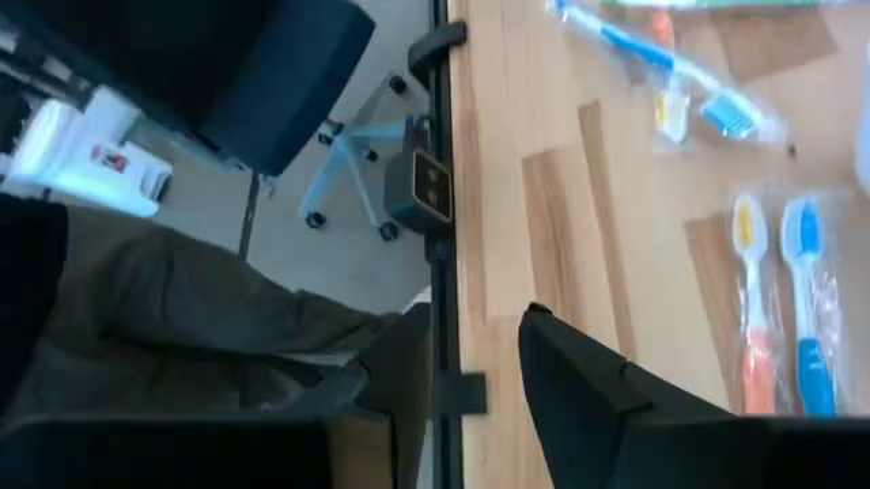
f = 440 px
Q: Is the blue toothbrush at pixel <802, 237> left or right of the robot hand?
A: right
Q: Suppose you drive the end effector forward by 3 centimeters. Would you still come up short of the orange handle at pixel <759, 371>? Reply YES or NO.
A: YES
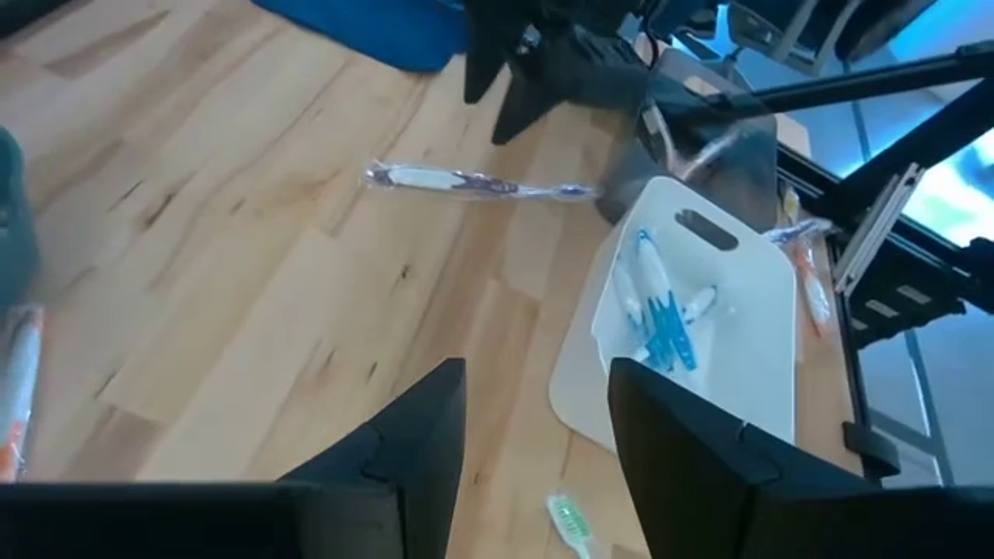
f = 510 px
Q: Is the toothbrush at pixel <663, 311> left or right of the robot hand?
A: right
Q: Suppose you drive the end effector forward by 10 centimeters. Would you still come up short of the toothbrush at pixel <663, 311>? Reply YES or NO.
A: YES
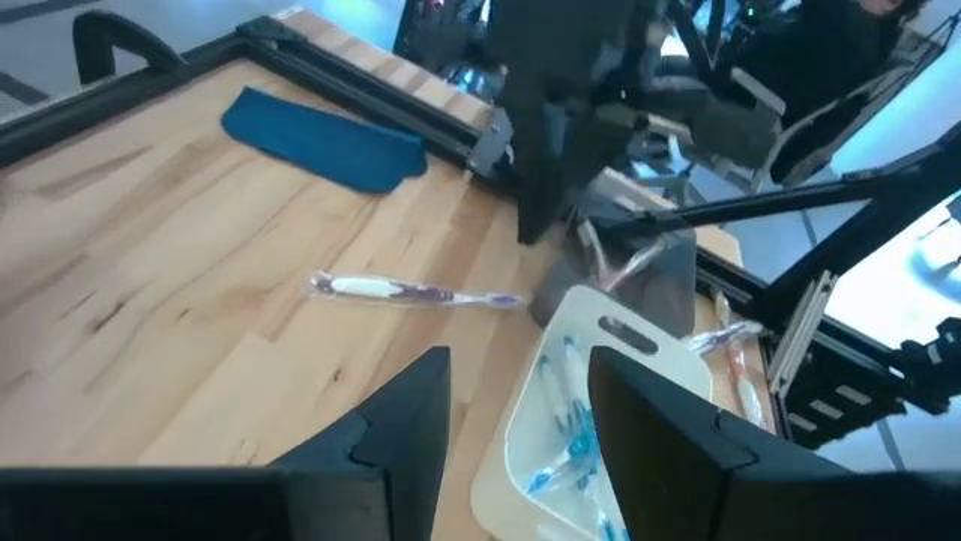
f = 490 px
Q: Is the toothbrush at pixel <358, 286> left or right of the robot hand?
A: left
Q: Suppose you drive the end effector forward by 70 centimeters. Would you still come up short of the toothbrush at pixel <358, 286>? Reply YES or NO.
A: NO
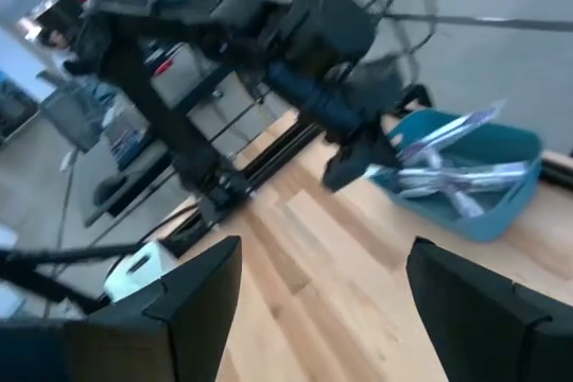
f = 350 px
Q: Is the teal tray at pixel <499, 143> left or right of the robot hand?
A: right
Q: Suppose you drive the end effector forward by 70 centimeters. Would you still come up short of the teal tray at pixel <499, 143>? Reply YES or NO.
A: NO
